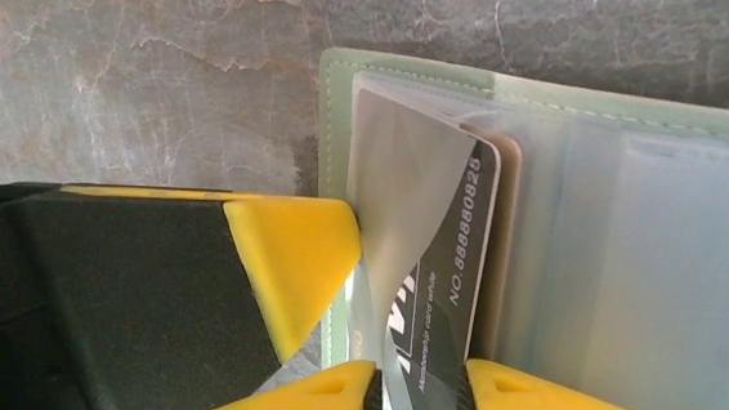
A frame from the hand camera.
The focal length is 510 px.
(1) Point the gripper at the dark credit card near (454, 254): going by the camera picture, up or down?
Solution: up
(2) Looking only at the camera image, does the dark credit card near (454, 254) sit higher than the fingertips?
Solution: yes
